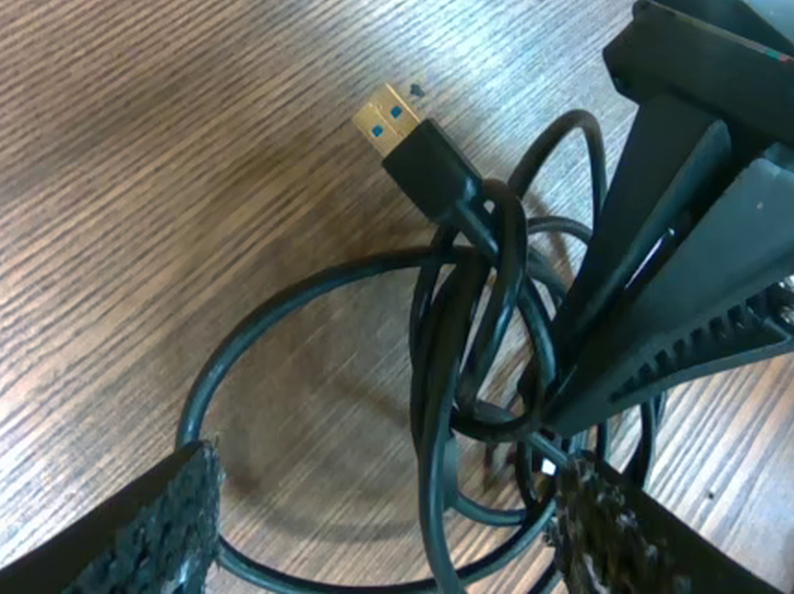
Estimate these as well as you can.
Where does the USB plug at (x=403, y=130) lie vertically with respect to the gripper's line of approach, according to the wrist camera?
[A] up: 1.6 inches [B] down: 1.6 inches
[A]
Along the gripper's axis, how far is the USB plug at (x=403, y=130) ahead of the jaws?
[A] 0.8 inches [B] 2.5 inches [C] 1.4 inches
[B]
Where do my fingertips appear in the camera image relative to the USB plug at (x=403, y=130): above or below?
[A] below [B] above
[A]
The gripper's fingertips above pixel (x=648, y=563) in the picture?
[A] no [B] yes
[B]
